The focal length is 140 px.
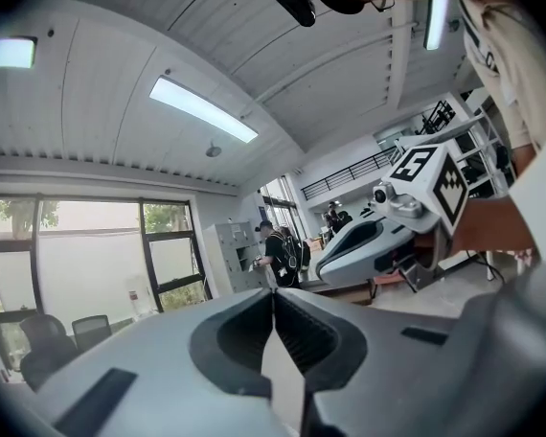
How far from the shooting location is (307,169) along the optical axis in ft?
21.461

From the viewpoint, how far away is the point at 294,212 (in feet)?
18.921

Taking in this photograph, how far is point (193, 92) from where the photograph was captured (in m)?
0.840

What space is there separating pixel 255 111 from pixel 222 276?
2.458 metres

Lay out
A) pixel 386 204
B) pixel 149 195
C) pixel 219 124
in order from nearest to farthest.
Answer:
pixel 386 204 < pixel 219 124 < pixel 149 195

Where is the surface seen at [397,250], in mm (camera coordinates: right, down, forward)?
(119, 31, 112)

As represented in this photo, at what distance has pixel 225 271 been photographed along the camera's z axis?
7.274ft

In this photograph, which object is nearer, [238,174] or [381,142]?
[238,174]

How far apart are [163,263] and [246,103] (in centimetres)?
266.2

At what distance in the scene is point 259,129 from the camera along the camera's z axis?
6.509 feet

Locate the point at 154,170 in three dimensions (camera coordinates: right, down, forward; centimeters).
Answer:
(-198.5, -80.7, 193.0)

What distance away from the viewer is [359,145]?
20.802 ft

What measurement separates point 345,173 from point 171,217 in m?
7.388

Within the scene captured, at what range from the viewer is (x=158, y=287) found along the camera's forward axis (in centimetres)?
179.7

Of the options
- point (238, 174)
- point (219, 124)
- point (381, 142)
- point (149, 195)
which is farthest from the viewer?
point (381, 142)

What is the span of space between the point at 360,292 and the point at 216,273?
2446 millimetres

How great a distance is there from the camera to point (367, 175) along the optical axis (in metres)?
6.210

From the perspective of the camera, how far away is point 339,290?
7.548 ft

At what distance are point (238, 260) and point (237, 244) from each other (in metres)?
0.283

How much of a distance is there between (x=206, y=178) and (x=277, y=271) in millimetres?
2326

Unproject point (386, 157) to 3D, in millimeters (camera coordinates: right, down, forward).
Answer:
(5610, -2976, 5693)

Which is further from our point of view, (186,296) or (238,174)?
(238,174)

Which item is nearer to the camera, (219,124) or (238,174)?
(219,124)
